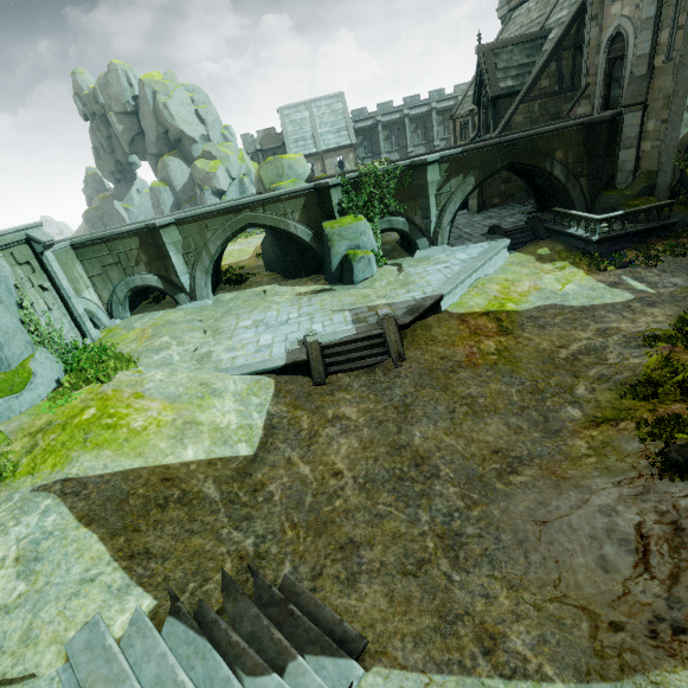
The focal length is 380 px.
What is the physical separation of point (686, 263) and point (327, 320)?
51.9ft

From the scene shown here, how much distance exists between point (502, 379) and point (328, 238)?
12038 mm

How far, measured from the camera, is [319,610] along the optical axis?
22.3 feet

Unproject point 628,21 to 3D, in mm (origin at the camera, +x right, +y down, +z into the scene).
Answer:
(14143, -16028, 19737)

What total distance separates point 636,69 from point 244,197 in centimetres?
2136

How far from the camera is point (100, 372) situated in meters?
12.9

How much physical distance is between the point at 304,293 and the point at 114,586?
15556 millimetres

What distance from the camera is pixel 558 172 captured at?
21095mm

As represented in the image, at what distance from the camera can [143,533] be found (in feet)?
26.5

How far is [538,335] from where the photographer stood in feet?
47.0

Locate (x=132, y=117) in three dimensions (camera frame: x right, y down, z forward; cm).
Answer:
(-2729, -2903, 4898)

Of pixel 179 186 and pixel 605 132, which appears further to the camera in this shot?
pixel 179 186

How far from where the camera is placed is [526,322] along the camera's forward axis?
49.8 ft

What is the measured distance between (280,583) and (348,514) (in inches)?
81.7

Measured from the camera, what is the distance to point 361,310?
16.7 meters

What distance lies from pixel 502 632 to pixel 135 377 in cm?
1258

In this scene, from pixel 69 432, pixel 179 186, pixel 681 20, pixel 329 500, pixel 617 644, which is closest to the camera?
pixel 617 644

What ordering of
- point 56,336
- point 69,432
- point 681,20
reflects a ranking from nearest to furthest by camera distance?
1. point 69,432
2. point 56,336
3. point 681,20

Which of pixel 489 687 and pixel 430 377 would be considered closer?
pixel 489 687

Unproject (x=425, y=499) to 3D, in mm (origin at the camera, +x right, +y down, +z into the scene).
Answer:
(1923, 3669, 8887)

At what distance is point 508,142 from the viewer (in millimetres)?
20292

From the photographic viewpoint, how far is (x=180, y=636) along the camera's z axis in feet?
20.5

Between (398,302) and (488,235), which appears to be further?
(488,235)
